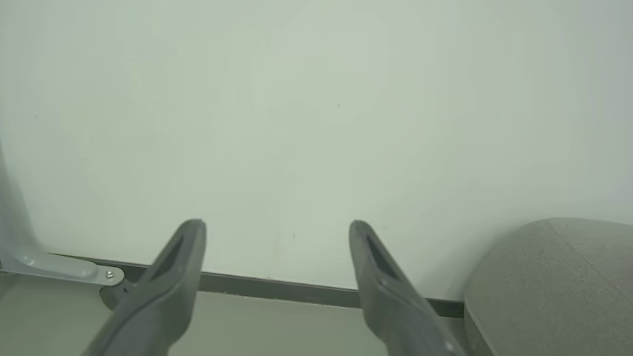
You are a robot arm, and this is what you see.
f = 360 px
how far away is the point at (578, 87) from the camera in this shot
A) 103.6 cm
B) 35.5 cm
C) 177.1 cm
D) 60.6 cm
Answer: D)
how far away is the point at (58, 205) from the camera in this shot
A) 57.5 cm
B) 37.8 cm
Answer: A)
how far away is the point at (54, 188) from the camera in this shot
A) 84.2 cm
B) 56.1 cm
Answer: B)
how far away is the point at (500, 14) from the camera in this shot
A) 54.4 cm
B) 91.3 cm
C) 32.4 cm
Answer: A)
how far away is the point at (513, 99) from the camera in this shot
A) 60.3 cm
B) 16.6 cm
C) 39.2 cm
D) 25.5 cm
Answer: A)
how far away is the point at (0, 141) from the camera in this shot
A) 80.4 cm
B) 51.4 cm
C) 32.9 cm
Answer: B)
